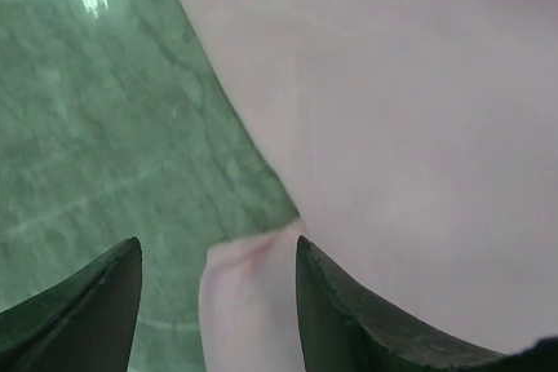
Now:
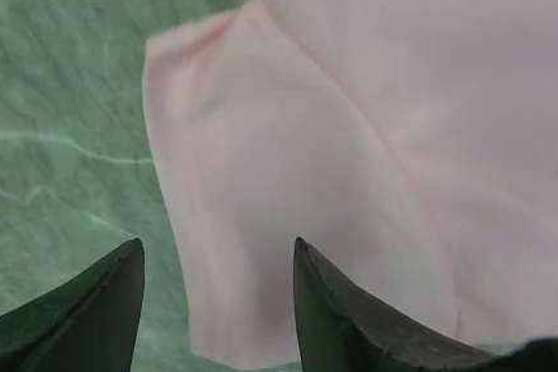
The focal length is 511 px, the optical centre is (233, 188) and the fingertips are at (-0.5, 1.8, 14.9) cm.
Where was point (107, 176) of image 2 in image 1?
[149, 336]
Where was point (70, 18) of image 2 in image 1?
[136, 214]
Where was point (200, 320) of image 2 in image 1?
out of view
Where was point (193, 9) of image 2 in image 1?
[232, 215]
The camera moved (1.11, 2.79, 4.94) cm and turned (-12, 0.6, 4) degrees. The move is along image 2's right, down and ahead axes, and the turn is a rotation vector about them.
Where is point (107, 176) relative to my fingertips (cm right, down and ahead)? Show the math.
Same point in image 1: (149, 336)
Lens distortion: small
Corrected for the turn = (149, 336) rotated by (12, -0.6, -4) degrees = (153, 231)
Parallax in y = 231 - 176 = 55 px
Pixels from centre = 231 - 188 = 43 px
Depth = (focal length · move down - pixels from centre · move ahead) / parallax = (511 · 2.79 - 43 · 4.94) / 55 = (1425.69 - 212.42) / 55 = 1213.27 / 55 = 22.1 cm
Right of the camera = (x - centre x) · depth / focal length = (107 - 233) · 22.1 / 511 = -5.4 cm
Down from the camera = (y - centre y) · depth / focal length = (176 - 188) · 22.1 / 511 = -0.5 cm
From the fingertips = (right, down, depth) - fingertips = (-5.4, -0.5, 22.1) - (-0.5, 1.8, 14.9) = (-4.9, -2.3, 7.2) cm
Between the fingers? no
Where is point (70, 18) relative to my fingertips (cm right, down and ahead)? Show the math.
Same point in image 1: (136, 214)
Lens distortion: small
Corrected for the turn = (136, 214) rotated by (12, -0.6, -4) degrees = (128, 113)
Parallax in y = 113 - 18 = 95 px
Pixels from centre = 113 - 188 = -75 px
Depth = (focal length · move down - pixels from centre · move ahead) / parallax = (511 · 2.79 - (-75) · 4.94) / 95 = (1425.69 - (-370.5)) / 95 = 1796.19 / 95 = 18.9 cm
Right of the camera = (x - centre x) · depth / focal length = (70 - 233) · 18.9 / 511 = -6.0 cm
Down from the camera = (y - centre y) · depth / focal length = (18 - 188) · 18.9 / 511 = -6.3 cm
From the fingertips = (right, down, depth) - fingertips = (-6.0, -6.3, 18.9) - (-0.5, 1.8, 14.9) = (-5.5, -8.1, 4.0) cm
Between the fingers? no
